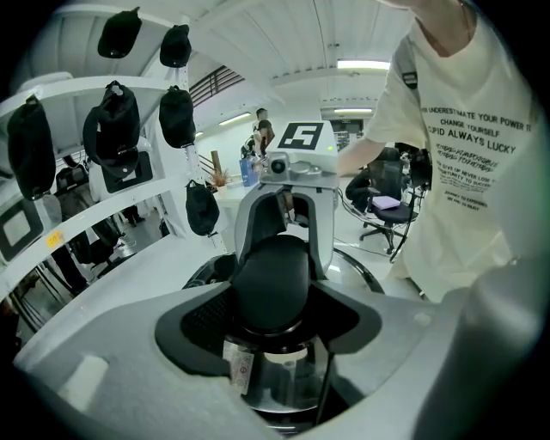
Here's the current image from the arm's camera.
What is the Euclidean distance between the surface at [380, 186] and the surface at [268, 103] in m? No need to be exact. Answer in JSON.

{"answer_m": 4.0}

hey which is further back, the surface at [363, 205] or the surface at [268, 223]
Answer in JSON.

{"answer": "surface at [363, 205]"}

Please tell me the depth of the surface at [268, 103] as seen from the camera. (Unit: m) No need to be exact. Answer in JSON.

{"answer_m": 3.3}

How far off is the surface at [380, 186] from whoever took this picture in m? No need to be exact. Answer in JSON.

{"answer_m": 1.3}

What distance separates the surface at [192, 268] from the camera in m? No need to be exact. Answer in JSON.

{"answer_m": 0.6}

